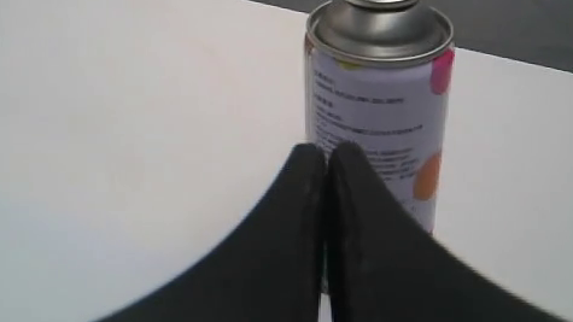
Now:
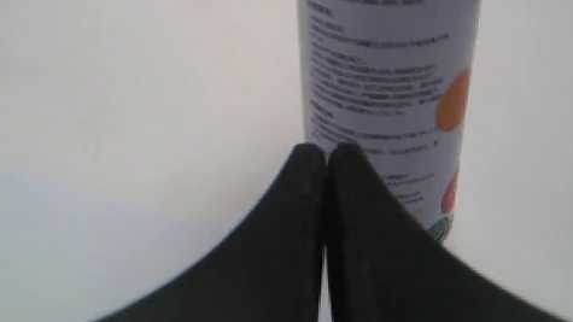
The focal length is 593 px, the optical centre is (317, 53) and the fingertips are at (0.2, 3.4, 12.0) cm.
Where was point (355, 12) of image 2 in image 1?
[351, 107]
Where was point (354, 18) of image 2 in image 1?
[350, 111]
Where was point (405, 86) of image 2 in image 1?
[389, 165]
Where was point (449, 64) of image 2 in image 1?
[423, 148]
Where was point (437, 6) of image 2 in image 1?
[413, 104]
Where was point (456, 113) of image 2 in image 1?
[430, 186]
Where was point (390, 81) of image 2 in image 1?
[377, 160]
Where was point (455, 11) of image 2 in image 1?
[427, 108]
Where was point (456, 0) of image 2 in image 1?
[428, 99]
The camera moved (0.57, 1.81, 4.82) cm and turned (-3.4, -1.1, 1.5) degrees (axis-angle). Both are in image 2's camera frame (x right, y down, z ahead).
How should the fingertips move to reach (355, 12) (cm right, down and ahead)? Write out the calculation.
Same point in image 1: (351, 107)
Lens distortion: small
With the camera's turn undone = (351, 107) rotated by (3.4, 1.1, -1.5) degrees = (363, 71)
Disparity in y = 71 - 12 = 59 px
Pixels from centre = 71 - 53 = 18 px
Depth = (focal length × move down - pixels from centre × move ahead) / disparity = (593 × 1.81 - 18 × 4.82) / 59 = (1073.33 - 86.76) / 59 = 986.57 / 59 = 16.7 cm
Right of the camera = (x - centre x) × depth / focal length = (355 - 317) × 16.7 / 593 = 1.1 cm
Down from the camera = (y - centre y) × depth / focal length = (12 - 53) × 16.7 / 593 = -1.2 cm
Offset = (right, down, depth) - fingertips = (1.1, -1.2, 16.7) - (0.2, 3.4, 12.0) = (0.9, -4.6, 4.7) cm
Would the fingertips close on that exact spot? no
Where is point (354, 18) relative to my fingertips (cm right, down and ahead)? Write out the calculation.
Same point in image 1: (350, 111)
Lens distortion: small
With the camera's turn undone = (350, 111) rotated by (3.4, 1.1, -1.5) degrees = (362, 75)
Disparity in y = 75 - 18 = 57 px
Pixels from centre = 75 - 53 = 22 px
Depth = (focal length × move down - pixels from centre × move ahead) / disparity = (593 × 1.81 - 22 × 4.82) / 57 = (1073.33 - 106.04) / 57 = 967.29 / 57 = 17.0 cm
Right of the camera = (x - centre x) × depth / focal length = (354 - 317) × 17.0 / 593 = 1.1 cm
Down from the camera = (y - centre y) × depth / focal length = (18 - 53) × 17.0 / 593 = -1.0 cm
Offset = (right, down, depth) - fingertips = (1.1, -1.0, 17.0) - (0.2, 3.4, 12.0) = (0.9, -4.4, 5.0) cm
Would the fingertips close on that exact spot? no
